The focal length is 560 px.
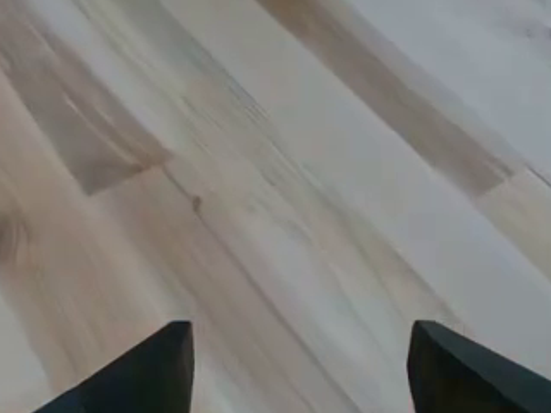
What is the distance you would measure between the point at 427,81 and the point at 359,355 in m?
0.15

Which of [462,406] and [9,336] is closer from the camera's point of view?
[462,406]

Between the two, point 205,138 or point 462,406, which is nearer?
point 462,406

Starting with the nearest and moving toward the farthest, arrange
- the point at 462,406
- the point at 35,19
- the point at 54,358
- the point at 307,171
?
the point at 462,406 < the point at 54,358 < the point at 307,171 < the point at 35,19

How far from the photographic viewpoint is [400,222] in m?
0.23

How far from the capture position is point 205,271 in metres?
0.20

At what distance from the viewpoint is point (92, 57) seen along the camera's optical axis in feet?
0.86

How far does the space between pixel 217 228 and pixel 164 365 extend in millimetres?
134

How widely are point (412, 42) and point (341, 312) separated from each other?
0.17 metres

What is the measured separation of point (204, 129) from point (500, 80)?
0.506 ft

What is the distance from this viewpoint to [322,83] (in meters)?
0.27

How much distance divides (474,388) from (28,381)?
14.3 cm

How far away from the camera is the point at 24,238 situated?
0.20m

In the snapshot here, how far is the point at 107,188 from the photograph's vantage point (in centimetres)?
21.9

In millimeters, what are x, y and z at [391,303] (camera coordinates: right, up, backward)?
(42, -36, -204)

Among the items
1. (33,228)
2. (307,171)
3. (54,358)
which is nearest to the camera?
(54,358)

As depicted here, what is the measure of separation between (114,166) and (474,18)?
0.22 meters

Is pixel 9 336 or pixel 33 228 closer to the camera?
pixel 9 336

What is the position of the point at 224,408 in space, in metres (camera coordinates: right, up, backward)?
(-0.016, -0.065, -0.173)

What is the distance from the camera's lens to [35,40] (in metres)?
0.27

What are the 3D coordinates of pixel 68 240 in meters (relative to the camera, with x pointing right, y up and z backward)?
(-0.077, -0.013, -0.203)

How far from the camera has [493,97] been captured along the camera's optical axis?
0.28m

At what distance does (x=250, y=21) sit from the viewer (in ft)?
0.96
